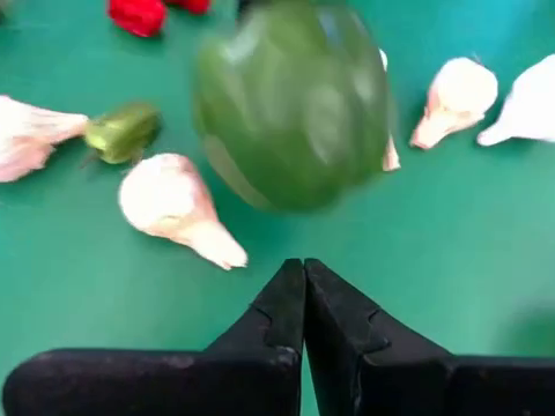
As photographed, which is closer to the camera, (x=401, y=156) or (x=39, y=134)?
(x=39, y=134)

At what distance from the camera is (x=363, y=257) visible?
222mm

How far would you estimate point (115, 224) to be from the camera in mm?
189

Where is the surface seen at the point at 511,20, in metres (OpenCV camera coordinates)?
(0.211, -0.170, 0.349)

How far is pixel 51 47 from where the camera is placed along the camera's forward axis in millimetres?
215

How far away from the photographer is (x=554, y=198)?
283mm

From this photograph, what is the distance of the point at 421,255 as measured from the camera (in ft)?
0.765

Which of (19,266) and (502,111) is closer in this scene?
(19,266)

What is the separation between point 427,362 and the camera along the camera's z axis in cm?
3.7

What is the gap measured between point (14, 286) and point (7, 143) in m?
0.066

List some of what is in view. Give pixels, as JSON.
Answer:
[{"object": "pepper", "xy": [287, 104]}]

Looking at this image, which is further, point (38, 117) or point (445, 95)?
point (445, 95)

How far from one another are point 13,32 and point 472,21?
0.351 m

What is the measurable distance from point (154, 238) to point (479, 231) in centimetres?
20.6

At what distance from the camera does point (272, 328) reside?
6.4 centimetres

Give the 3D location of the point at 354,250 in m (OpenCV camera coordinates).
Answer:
(0.045, 0.025, 0.222)

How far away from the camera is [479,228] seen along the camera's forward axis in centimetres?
25.3

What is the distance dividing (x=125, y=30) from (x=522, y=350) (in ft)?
1.028
